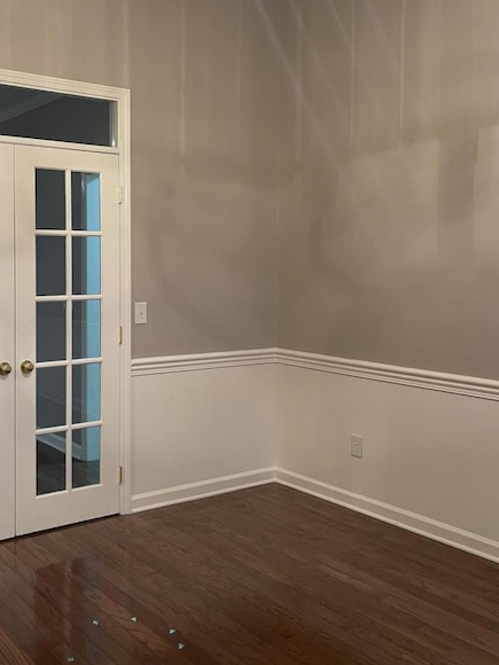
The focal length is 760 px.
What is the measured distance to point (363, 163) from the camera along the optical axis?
4.30 meters

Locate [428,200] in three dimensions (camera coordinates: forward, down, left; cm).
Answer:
(397, -69, -93)

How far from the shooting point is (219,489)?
473cm

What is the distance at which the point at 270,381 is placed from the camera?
495 cm

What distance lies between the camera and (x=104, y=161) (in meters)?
4.08

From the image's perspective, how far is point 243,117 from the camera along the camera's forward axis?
183 inches

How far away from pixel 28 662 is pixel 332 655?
109 cm

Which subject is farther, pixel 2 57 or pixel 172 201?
pixel 172 201

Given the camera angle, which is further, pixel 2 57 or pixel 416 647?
pixel 2 57

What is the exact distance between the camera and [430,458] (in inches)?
160

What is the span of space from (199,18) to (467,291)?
223 centimetres

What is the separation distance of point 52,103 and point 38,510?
2144 millimetres

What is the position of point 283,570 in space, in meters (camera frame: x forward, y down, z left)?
(3.63, 1.10, -0.16)

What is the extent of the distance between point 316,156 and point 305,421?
1633 mm

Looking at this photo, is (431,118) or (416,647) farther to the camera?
(431,118)

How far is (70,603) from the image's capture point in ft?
10.6

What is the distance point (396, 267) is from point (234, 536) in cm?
167

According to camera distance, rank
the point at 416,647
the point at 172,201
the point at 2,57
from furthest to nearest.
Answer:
the point at 172,201
the point at 2,57
the point at 416,647

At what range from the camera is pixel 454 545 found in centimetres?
396

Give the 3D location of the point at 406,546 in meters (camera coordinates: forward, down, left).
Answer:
(3.95, 1.06, -0.78)

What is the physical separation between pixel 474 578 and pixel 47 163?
2.89 meters

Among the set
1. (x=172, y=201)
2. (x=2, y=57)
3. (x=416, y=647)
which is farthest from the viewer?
(x=172, y=201)

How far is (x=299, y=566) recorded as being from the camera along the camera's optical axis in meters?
3.67
